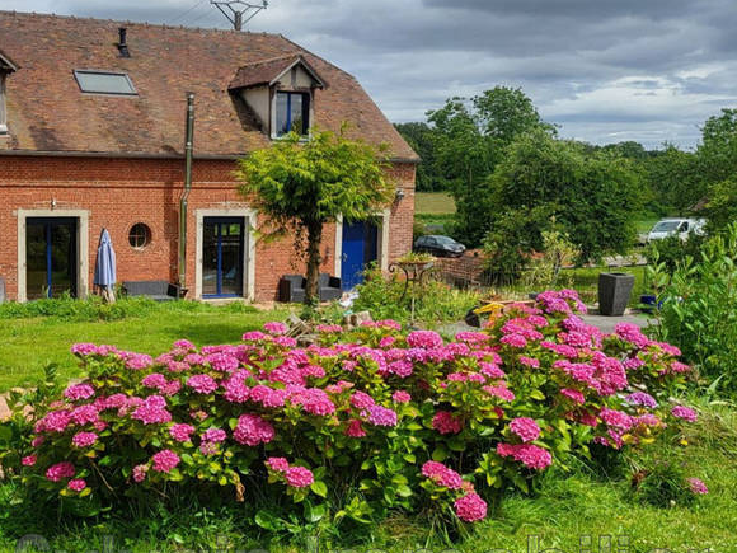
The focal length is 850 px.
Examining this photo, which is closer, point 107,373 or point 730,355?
point 107,373

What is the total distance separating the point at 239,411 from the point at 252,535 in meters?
0.80

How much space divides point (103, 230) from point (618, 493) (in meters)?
15.9

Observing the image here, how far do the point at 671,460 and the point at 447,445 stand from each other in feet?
6.96

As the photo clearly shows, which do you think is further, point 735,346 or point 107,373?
point 735,346

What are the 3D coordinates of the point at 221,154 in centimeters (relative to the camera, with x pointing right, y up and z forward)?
(-369, 304, 2106)

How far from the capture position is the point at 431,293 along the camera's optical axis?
51.4ft

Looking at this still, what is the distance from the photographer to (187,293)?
20950mm

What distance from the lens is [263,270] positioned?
2216 centimetres

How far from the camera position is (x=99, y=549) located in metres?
5.07

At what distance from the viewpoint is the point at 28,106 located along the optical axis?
1958 cm

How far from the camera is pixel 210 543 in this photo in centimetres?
511

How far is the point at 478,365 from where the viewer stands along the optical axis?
5.86 meters

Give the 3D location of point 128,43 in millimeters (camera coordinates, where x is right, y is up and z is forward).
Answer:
(-6537, 6324, 22816)

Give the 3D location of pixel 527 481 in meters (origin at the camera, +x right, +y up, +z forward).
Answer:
(1.10, -1.43, 6.05)

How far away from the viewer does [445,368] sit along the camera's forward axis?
588 cm

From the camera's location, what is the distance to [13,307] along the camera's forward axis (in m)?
17.3

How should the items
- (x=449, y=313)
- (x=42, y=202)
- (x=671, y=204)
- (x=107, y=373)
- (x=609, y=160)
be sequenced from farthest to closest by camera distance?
(x=671, y=204)
(x=609, y=160)
(x=42, y=202)
(x=449, y=313)
(x=107, y=373)

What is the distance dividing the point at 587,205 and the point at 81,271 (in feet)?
66.8

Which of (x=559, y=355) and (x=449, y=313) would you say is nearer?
(x=559, y=355)

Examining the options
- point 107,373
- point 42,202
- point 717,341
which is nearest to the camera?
point 107,373

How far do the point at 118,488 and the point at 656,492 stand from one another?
13.0 feet

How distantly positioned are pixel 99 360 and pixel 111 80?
17488 millimetres
